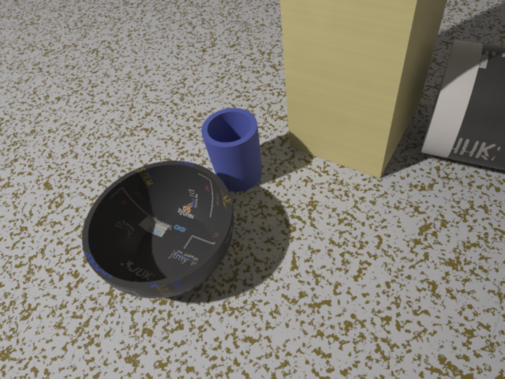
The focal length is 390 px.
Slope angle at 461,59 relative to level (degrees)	12
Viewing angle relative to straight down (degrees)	39
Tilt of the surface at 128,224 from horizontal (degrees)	55
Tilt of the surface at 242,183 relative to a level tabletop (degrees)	86
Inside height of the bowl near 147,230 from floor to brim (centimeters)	3.4
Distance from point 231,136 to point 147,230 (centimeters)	8.2
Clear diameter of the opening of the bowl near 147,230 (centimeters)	7.5
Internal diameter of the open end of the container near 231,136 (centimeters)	2.7
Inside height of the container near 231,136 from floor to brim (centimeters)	4.0
